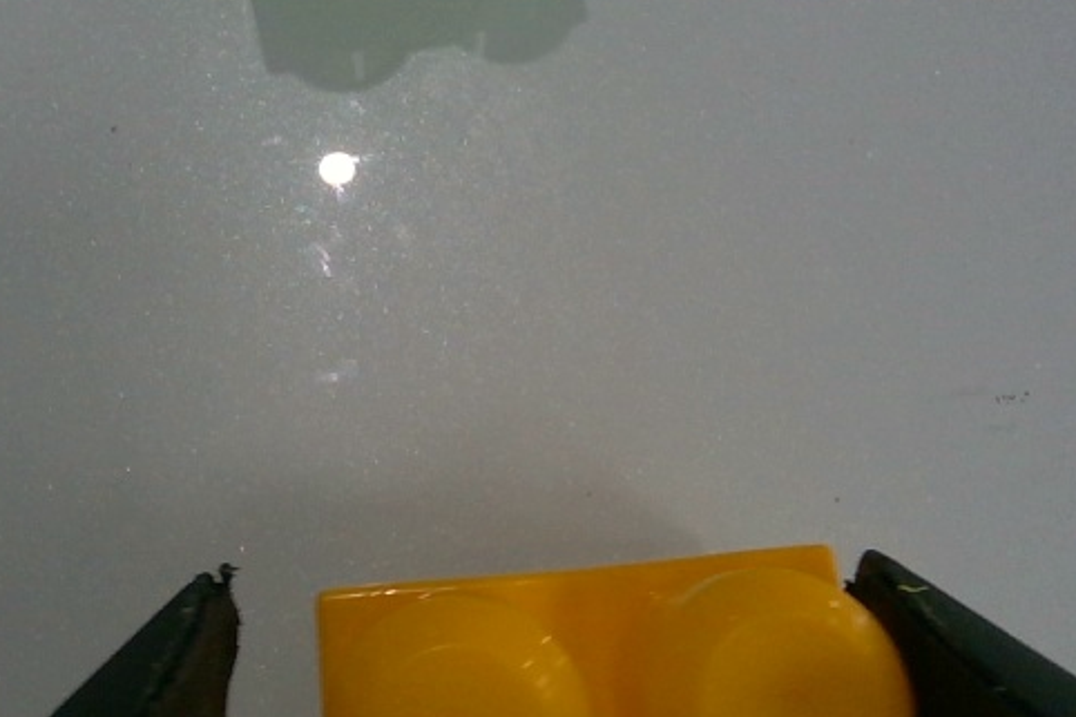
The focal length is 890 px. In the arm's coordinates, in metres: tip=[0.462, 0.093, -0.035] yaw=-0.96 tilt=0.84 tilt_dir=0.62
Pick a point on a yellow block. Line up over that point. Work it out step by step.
Yellow block: at (603, 706)
Going straight down, the gripper lands at: (513, 559)
Error right in the image ≈ 0.009 m
Error up in the image ≈ -0.015 m
Image right, in the arm's axes = (cos(yaw), sin(yaw)) = (cos(-0.96), sin(-0.96)) = (0.574, -0.819)
Image up, in the arm's axes = (-sin(yaw), cos(yaw)) = (0.819, 0.574)
Move = error right × image right + error up × image up = 0.009 × (0.574, -0.819) + (-0.015) × (0.819, 0.574) = (-0.007, -0.016) m
Goal = tip + move = (0.462, 0.093) + (-0.007, -0.016) = (0.455, 0.077) m
Length of the move = √((-0.007)² + (-0.016)²) = 0.017 m
Lined up already (within 0.02 m)? 0.017 < 0.02, so yes
